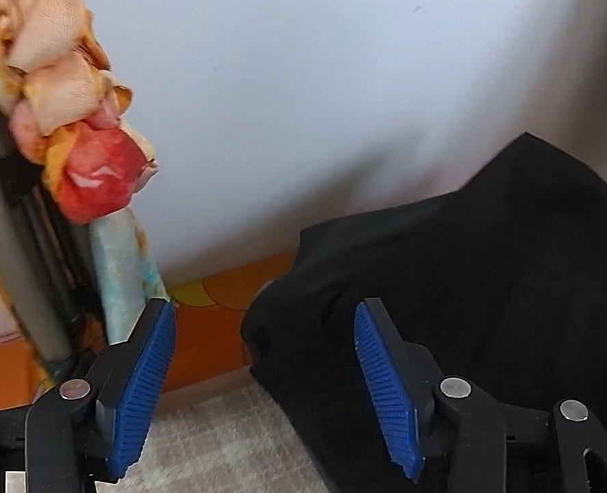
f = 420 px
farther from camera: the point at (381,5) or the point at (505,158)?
The more distant is the point at (505,158).
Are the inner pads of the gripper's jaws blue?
Yes, the inner pads of the jaws are blue.
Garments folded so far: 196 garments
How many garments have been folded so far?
196 garments
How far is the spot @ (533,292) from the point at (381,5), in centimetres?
approx 18.1cm
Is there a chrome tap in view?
No, there is no chrome tap in view.
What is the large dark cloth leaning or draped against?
It is up against the pale wall.
